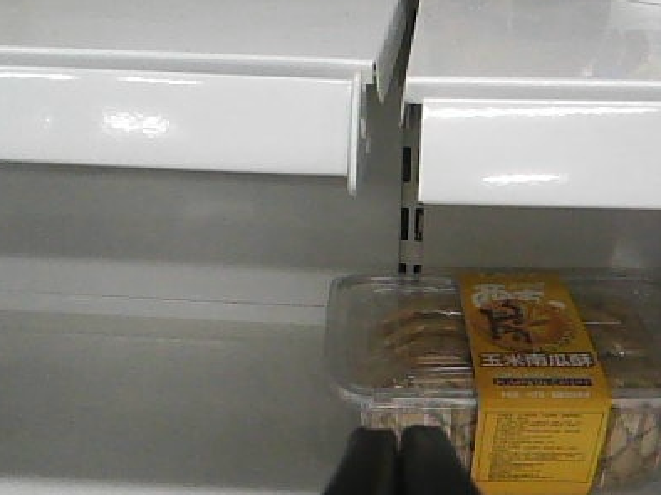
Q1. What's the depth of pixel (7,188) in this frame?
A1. about 679 mm

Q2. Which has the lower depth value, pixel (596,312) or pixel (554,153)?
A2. pixel (554,153)

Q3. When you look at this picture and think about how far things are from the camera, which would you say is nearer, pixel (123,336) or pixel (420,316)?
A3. pixel (420,316)

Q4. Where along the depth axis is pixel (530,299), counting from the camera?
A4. about 529 mm

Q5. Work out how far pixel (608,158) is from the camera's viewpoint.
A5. about 219 mm

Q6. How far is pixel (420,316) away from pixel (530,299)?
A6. about 74 mm

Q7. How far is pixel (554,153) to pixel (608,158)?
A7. about 14 mm

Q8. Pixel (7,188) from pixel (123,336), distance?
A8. about 146 mm

